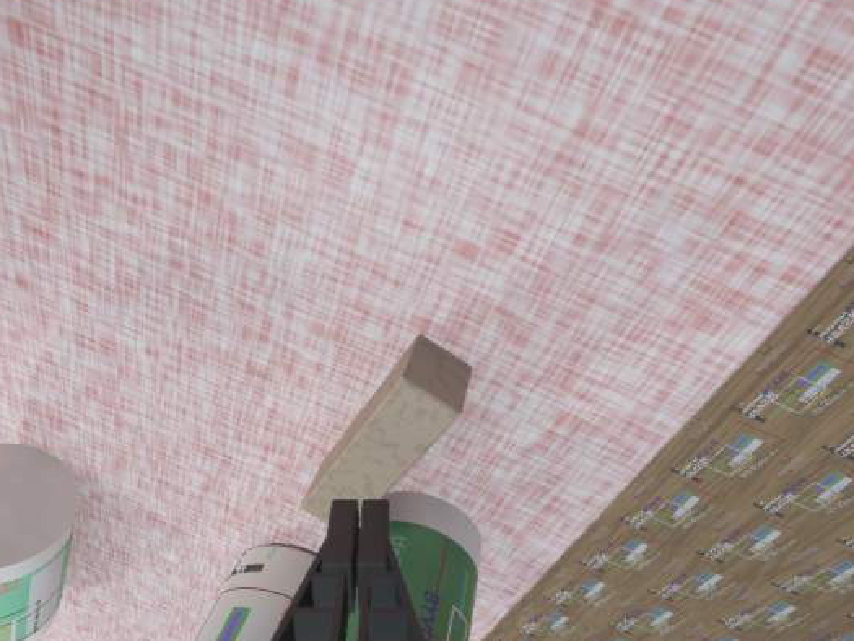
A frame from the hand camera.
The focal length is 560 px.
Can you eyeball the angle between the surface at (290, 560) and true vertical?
0 degrees

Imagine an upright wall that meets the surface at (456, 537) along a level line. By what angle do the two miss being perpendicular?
89 degrees

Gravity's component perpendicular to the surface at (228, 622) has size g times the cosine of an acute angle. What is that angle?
90 degrees

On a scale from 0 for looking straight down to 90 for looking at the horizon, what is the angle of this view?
32 degrees

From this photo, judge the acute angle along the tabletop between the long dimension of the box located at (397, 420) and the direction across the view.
58 degrees

